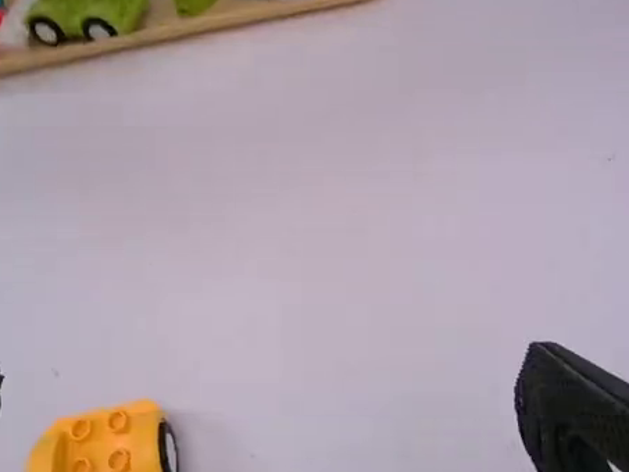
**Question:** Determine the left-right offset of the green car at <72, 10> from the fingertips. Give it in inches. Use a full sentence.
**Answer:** Relative to the jaws, the side-to-side position of the green car at <72, 10> is 5.9 inches left.

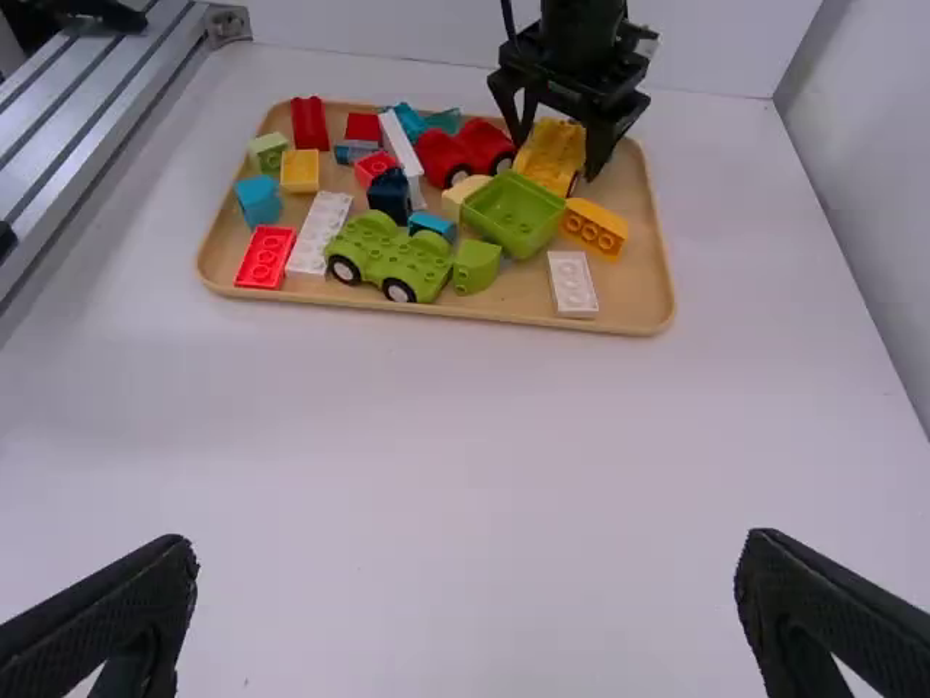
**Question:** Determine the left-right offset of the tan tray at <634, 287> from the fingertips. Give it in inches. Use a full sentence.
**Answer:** Relative to the jaws, the side-to-side position of the tan tray is 5.4 inches right.

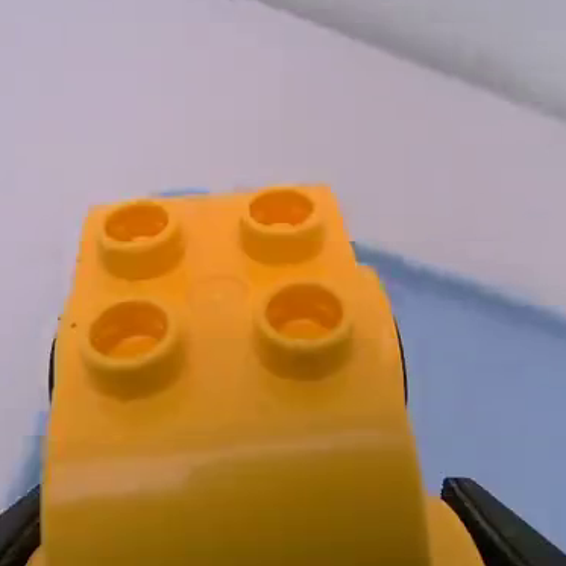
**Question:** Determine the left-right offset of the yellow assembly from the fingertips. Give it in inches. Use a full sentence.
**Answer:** Relative to the jaws, the side-to-side position of the yellow assembly is 0.1 inches left.

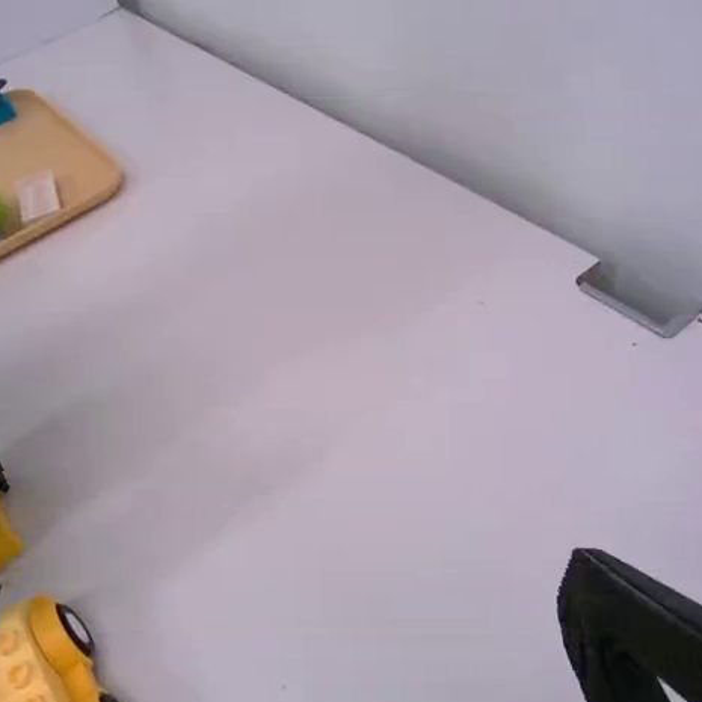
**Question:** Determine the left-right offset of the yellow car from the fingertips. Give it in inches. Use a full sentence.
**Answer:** Relative to the jaws, the side-to-side position of the yellow car is 3.8 inches left.

